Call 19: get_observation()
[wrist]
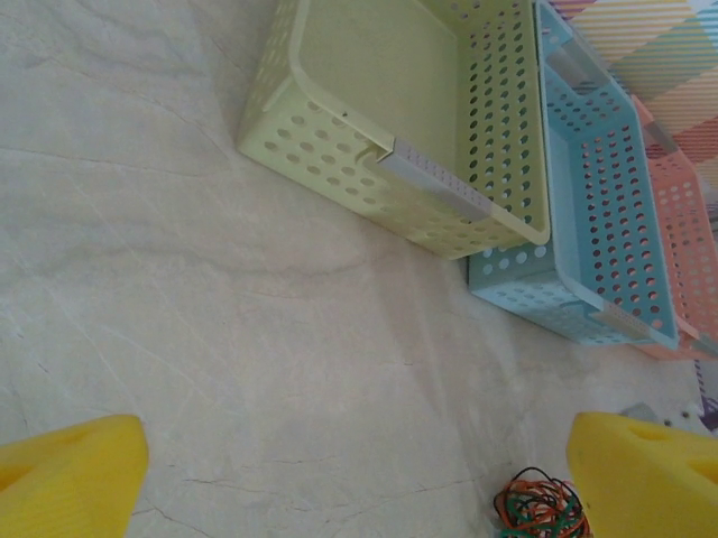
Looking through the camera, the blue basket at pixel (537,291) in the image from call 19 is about 328mm away.
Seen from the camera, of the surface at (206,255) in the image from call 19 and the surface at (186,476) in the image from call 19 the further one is the surface at (206,255) in the image from call 19.
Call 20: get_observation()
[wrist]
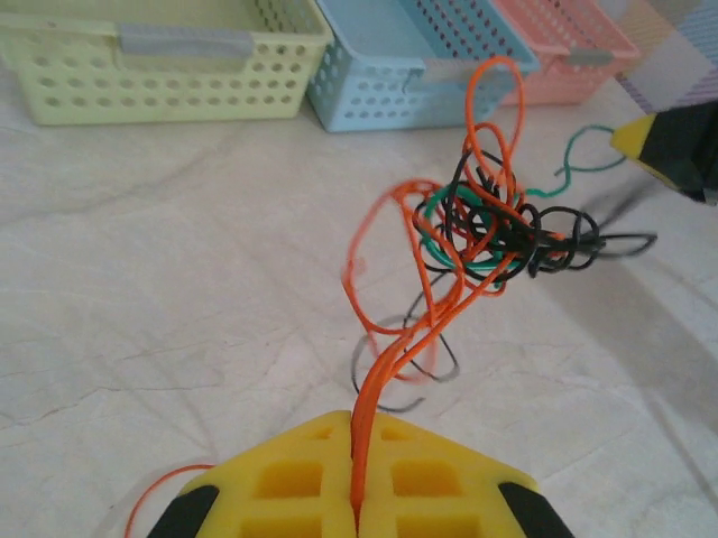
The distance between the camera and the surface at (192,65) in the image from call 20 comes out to 290mm.
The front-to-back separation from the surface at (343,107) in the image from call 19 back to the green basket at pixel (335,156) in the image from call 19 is 39mm.
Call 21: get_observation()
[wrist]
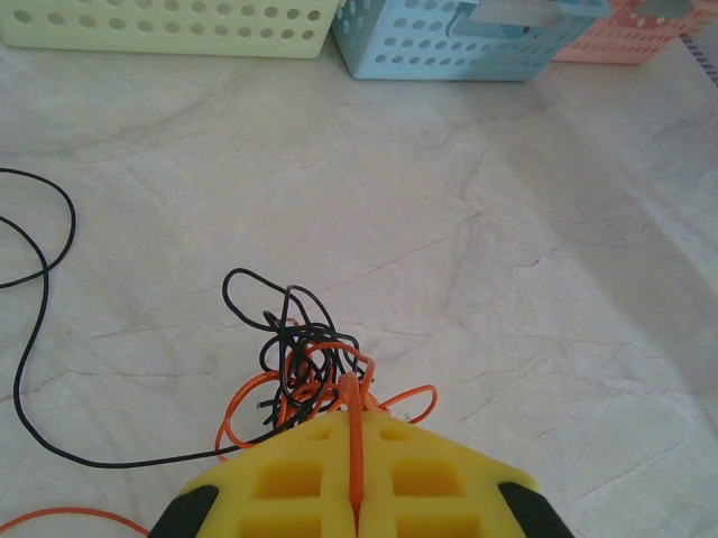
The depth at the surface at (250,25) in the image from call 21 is 275mm.
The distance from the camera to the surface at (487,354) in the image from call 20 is 319mm.
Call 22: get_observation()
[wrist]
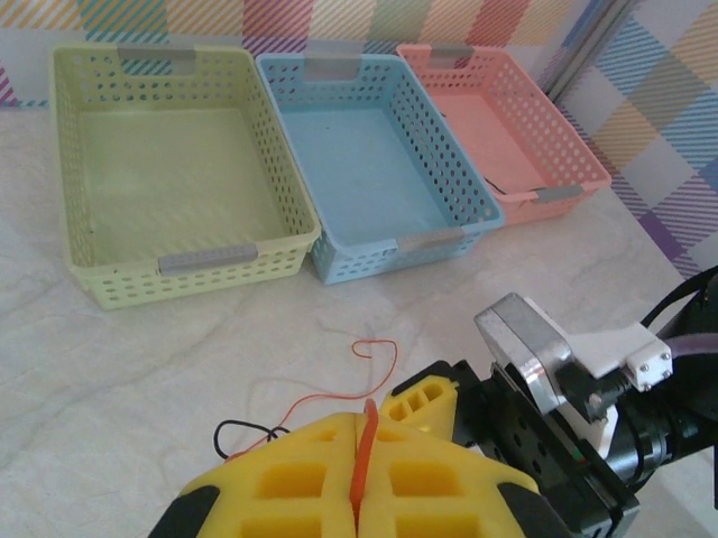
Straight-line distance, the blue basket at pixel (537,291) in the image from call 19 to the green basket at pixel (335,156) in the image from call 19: 188mm.
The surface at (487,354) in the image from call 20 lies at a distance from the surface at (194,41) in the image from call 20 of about 285mm.
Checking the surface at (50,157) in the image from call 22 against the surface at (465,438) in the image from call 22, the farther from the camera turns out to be the surface at (50,157) in the image from call 22.
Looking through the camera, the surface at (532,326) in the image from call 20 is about 348mm away.
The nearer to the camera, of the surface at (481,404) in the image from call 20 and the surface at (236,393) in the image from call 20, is the surface at (236,393) in the image from call 20.
